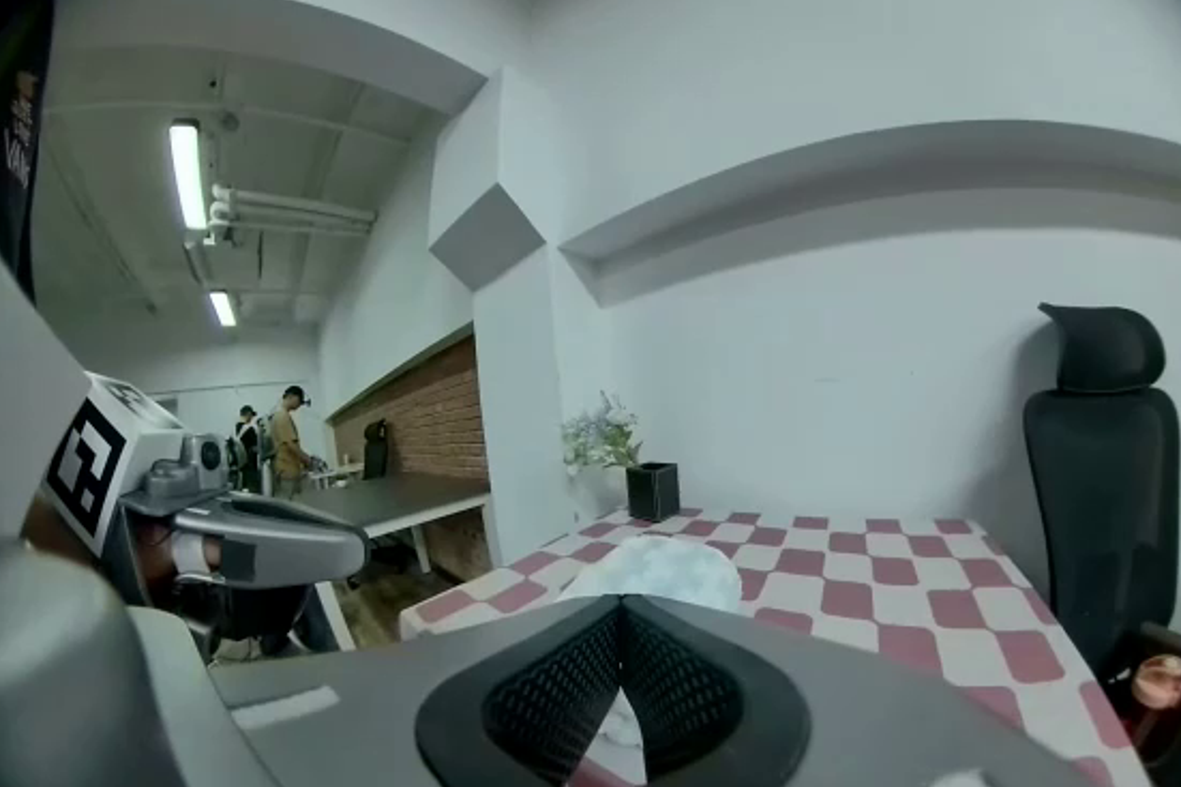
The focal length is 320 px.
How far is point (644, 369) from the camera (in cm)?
87.4
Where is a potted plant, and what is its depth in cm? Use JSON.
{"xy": [601, 436], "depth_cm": 66.4}
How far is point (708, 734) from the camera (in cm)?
6.2
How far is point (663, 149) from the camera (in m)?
0.579
